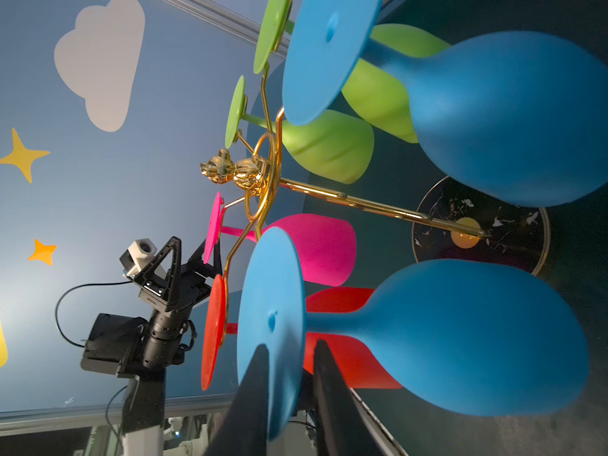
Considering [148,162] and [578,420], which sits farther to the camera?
[148,162]

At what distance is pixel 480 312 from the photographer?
131mm

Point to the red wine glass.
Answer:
(345, 355)

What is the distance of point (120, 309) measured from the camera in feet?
2.168

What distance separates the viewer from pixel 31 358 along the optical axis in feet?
1.946

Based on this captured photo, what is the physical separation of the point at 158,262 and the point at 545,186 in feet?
1.269

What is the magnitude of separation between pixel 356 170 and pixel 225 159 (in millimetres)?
190

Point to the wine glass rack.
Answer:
[353, 201]

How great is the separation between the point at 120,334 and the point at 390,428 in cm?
42.5

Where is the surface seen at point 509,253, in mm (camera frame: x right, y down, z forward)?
(218, 25, 293)

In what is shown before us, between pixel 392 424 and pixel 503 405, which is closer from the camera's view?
pixel 503 405

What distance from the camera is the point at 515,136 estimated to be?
0.116 meters

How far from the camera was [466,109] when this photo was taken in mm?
117

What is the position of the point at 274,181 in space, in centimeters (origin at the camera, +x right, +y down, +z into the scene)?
(-2.2, -3.3, 18.5)

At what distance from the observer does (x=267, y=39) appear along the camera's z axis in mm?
184

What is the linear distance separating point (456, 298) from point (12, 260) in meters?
0.850

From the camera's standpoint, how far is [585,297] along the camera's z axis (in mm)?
255

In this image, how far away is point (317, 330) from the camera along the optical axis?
121 millimetres

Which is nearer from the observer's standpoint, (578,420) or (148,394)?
(578,420)
